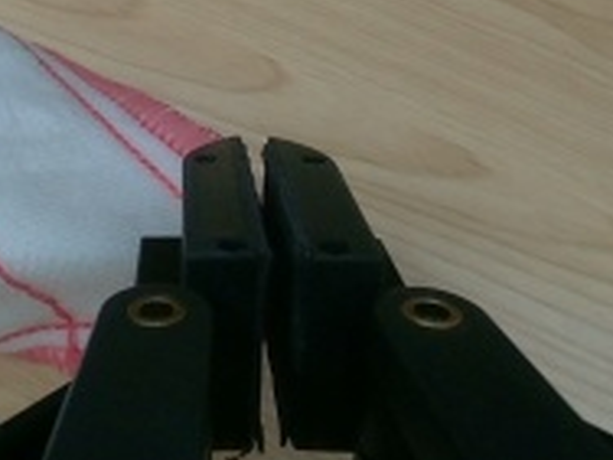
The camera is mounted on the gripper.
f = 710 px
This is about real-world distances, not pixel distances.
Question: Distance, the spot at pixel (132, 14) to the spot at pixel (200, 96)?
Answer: 0.031 m.

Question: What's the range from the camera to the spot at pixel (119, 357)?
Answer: 0.064 m.

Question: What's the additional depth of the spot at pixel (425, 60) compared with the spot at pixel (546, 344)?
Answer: 0.025 m.

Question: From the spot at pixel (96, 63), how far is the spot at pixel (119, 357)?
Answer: 0.118 m.

